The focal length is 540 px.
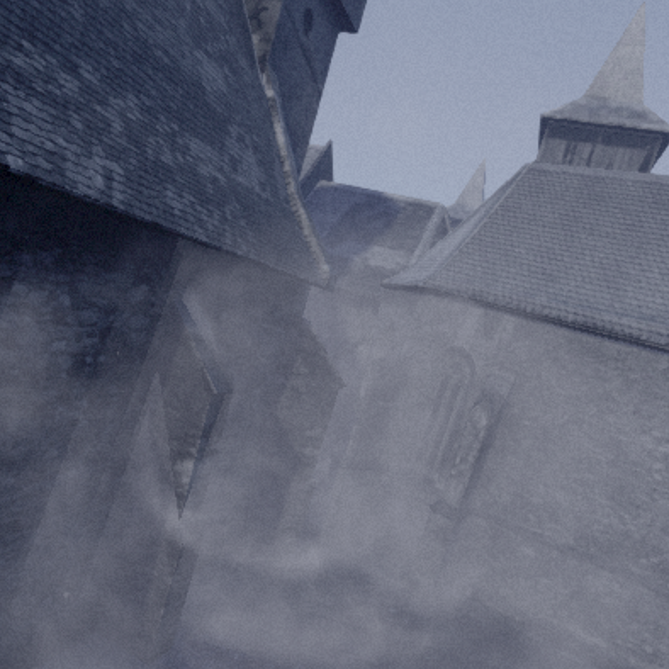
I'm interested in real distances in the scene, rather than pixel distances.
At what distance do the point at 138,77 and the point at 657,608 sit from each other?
1466 cm

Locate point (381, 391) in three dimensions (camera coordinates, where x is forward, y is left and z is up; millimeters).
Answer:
(15231, -1273, -1668)

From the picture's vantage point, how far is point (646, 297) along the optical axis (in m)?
13.7

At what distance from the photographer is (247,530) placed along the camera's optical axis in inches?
505

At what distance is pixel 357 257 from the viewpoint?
22.6m

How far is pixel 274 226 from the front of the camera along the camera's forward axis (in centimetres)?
1107

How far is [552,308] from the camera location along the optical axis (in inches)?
552

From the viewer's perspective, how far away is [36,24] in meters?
6.50

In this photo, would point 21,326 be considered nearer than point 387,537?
Yes

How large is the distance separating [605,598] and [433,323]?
8.04 meters

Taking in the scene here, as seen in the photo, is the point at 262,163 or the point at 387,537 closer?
the point at 262,163

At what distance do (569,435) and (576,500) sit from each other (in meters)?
1.58

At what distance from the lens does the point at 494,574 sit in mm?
13776

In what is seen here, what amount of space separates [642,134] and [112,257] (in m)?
20.4

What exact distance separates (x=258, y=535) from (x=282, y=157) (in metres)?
9.01

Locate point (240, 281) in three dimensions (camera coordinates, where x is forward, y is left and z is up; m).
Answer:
(10.10, 1.76, 0.93)

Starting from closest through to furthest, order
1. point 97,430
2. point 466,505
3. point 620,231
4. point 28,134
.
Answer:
point 28,134, point 97,430, point 466,505, point 620,231

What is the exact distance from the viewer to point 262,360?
11.8 meters

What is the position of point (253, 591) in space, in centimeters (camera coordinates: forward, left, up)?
(1141, 181, -576)

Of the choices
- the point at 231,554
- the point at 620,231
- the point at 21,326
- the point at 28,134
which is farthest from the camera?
the point at 620,231

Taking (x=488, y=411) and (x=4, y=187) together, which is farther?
(x=488, y=411)

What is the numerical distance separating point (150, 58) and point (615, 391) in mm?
11808

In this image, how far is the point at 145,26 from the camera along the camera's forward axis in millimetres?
8822
